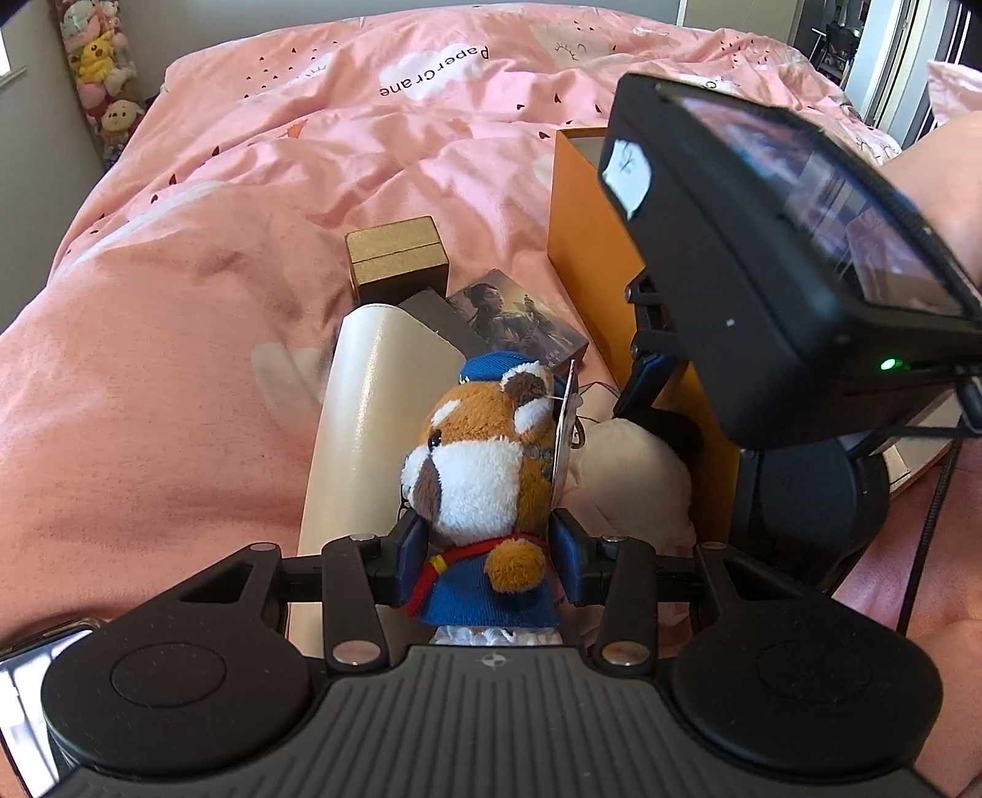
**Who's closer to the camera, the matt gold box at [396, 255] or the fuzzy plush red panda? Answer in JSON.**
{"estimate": "fuzzy plush red panda"}

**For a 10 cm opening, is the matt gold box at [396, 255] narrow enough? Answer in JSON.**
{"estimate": true}

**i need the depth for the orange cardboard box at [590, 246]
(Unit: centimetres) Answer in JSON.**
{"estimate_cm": 28.5}

